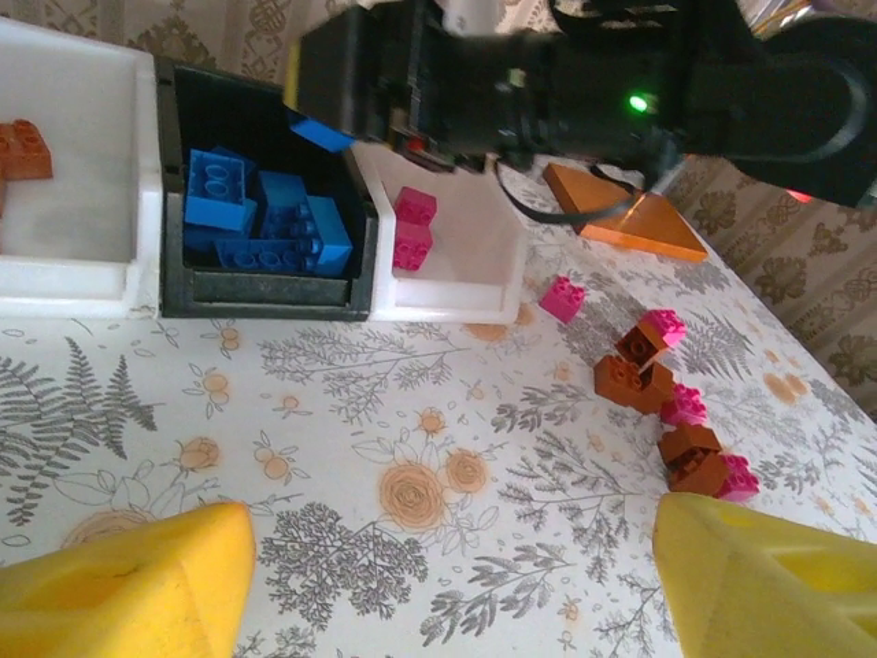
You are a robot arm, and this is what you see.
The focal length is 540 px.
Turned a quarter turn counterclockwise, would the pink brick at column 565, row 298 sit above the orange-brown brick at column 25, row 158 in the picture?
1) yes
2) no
1
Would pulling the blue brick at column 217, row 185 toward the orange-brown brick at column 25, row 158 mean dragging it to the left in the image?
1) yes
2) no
1
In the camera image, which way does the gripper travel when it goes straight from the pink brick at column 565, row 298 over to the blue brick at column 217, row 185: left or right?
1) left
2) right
1
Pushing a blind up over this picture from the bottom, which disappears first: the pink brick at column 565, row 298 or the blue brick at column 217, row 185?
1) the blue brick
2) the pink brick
2
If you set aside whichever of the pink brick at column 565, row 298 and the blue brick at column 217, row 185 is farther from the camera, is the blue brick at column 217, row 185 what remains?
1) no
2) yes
2
